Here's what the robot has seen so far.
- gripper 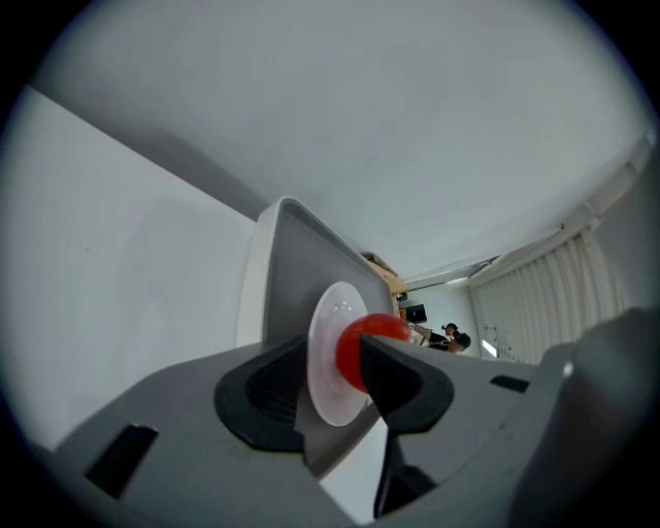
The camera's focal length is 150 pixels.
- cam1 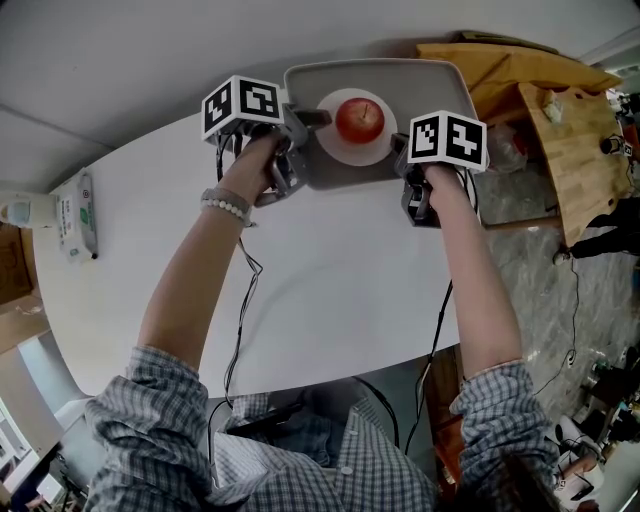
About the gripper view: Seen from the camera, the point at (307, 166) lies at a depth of 23.8 cm.
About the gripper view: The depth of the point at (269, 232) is 12.5 cm.
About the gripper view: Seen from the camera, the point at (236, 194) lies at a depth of 26.8 cm.
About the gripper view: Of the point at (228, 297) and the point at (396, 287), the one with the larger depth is the point at (396, 287).
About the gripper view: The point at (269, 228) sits 12.7 cm from the camera.
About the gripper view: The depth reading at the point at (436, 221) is 45.3 cm.
